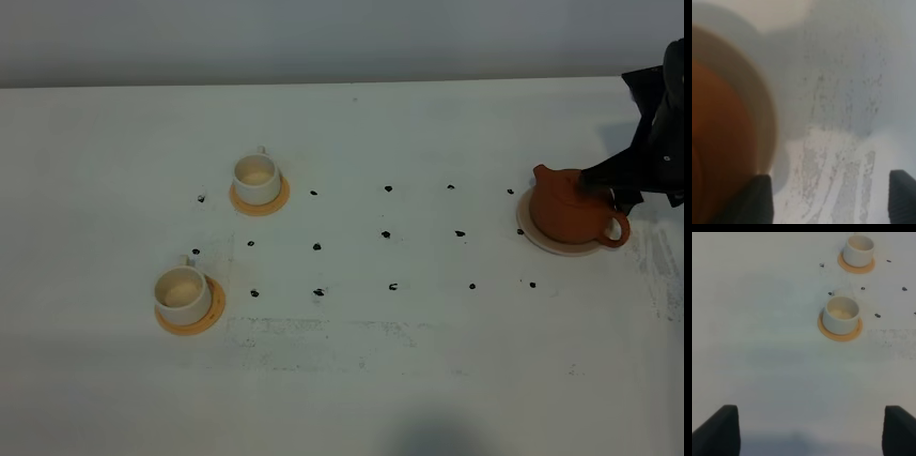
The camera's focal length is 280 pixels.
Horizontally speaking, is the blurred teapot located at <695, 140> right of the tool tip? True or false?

false

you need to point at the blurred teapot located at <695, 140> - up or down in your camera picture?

up

